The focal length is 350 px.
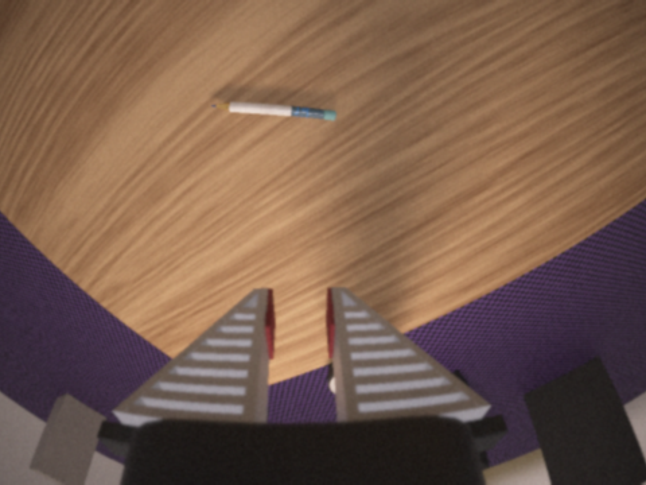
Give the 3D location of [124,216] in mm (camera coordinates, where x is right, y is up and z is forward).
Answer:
(-192, 26, 303)

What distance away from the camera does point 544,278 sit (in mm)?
1401

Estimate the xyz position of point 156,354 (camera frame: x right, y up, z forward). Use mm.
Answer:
(-913, -623, 1720)

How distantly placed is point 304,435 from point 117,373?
239.4cm

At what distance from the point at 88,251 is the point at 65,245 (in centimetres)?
3.3

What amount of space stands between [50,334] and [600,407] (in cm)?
359.0

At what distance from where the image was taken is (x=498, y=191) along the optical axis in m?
0.292

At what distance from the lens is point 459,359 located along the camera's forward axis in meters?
1.744

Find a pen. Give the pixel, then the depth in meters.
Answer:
[279, 109], 0.243 meters

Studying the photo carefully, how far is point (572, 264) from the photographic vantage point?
1.358 m

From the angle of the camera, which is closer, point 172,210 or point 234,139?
point 234,139

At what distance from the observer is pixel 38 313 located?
1.561m

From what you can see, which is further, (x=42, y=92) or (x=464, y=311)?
(x=464, y=311)

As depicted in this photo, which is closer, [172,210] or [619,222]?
[172,210]

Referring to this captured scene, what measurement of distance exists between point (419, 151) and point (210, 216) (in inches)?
7.46

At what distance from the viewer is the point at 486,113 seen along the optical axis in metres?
0.249

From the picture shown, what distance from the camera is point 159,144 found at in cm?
26.2

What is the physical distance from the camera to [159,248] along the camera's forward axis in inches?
12.87
